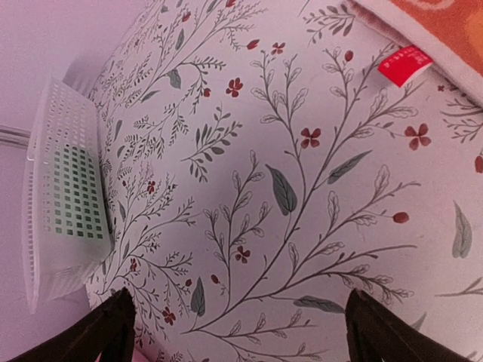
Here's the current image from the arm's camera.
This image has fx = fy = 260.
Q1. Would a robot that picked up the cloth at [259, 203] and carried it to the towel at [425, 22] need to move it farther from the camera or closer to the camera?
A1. closer

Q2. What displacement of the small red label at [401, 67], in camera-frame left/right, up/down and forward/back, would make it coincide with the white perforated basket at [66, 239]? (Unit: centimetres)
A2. 25.8 to the left, 11.6 down and 12.9 forward

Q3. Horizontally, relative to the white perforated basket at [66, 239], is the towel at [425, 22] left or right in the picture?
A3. right

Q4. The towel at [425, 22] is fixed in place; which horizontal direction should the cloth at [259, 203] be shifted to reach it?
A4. right

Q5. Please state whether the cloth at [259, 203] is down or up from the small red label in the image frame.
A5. down

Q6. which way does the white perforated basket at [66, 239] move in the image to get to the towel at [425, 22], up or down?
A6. up

